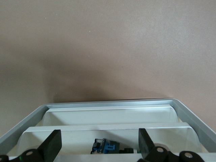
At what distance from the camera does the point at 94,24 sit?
0.238 m

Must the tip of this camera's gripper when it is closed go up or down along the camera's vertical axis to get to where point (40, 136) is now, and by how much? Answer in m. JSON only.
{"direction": "down", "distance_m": 0.022}

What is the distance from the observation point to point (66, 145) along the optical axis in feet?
0.683

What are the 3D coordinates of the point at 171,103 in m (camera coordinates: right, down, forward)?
(0.122, 0.042, 0.254)

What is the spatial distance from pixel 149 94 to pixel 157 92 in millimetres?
15

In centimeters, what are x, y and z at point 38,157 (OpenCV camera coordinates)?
(-5.3, 5.6, 9.7)

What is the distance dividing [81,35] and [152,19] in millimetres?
132

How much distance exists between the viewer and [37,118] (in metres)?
0.245

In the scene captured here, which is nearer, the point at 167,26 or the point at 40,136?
the point at 40,136

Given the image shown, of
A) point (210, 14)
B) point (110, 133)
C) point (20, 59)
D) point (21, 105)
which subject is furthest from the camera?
point (21, 105)

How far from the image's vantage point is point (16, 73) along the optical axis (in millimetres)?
279

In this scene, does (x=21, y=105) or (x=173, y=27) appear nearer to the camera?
(x=173, y=27)

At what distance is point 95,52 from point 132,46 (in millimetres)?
72

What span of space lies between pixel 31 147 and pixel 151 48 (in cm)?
26.1

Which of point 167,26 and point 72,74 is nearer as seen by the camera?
point 167,26

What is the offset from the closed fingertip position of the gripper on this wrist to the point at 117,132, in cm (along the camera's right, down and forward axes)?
(2.3, 1.2, 2.9)

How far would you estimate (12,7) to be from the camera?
0.240 meters

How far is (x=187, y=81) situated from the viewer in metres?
0.254

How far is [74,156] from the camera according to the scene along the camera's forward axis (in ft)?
0.446

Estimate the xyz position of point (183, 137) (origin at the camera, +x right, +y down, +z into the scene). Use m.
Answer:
(0.105, 0.078, 0.184)

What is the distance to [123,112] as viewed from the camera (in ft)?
0.846

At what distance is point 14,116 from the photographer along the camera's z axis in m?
0.314

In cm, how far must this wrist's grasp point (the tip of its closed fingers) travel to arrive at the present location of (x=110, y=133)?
3.7

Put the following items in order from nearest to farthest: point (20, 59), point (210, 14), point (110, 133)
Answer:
point (110, 133) → point (210, 14) → point (20, 59)

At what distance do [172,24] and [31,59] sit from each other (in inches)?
11.04

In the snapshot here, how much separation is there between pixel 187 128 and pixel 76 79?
0.693 ft

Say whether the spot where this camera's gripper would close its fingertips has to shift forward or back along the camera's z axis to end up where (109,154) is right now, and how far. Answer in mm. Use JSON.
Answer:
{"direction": "back", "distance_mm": 30}
